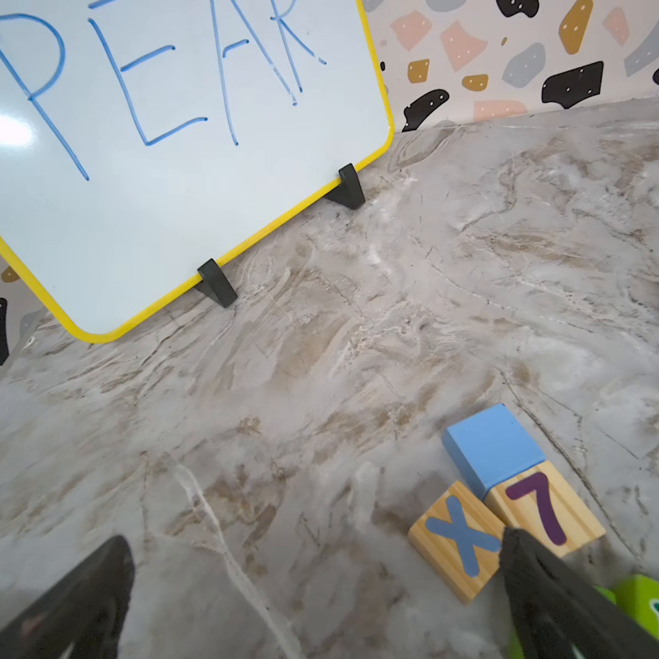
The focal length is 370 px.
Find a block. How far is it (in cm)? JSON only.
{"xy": [455, 536], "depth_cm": 14.3}
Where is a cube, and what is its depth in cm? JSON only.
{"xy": [492, 449], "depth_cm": 16.0}
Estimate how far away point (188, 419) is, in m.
0.212
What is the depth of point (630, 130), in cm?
32.1
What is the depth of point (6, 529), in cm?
19.0
